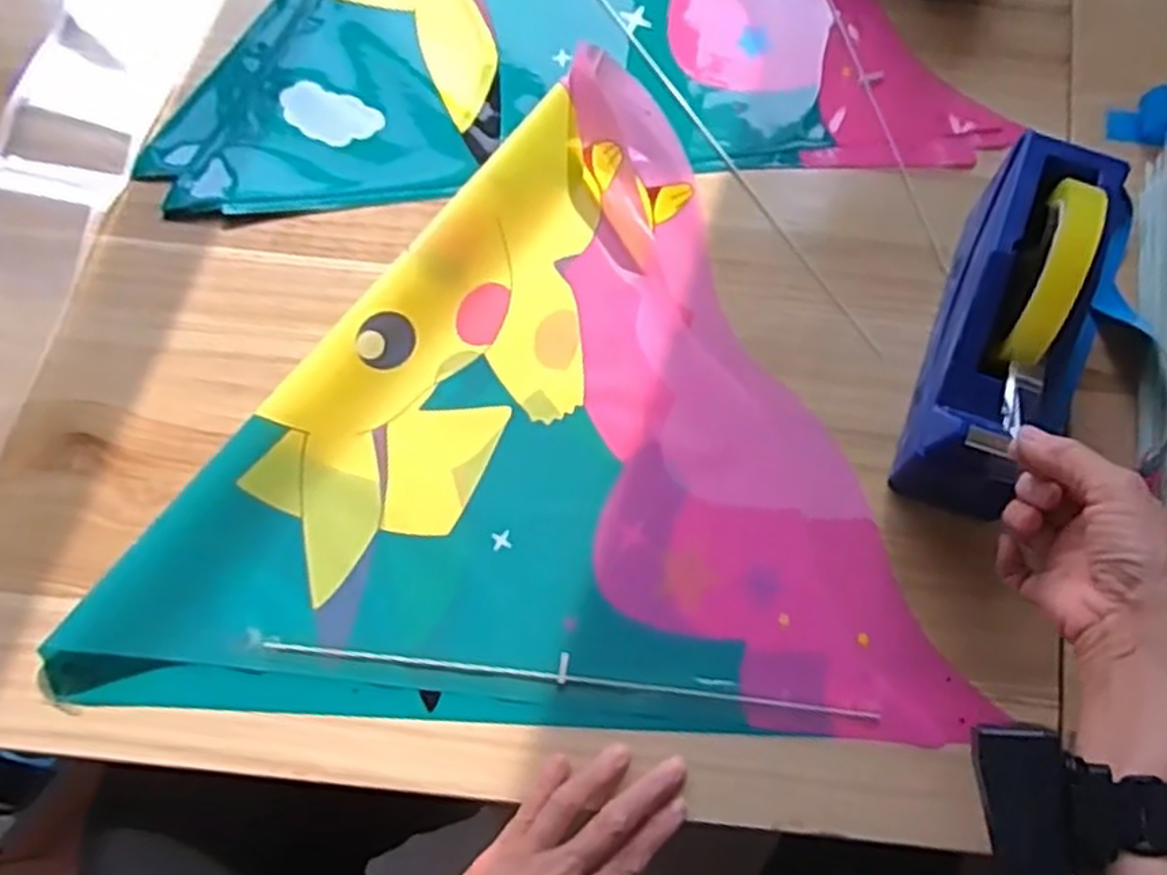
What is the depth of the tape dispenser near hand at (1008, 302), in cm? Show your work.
Opposite edges: (1074, 145), (954, 514)
Real size ≈ 22.4 cm
Size in the image = sqrt((1074 - 954)^2 + (514 - 145)^2) = 388 px
Focal length ≈ 880 px
Depth = focal length * real size / size in the image = 880 * 22.4 / 388 = 50.8 cm
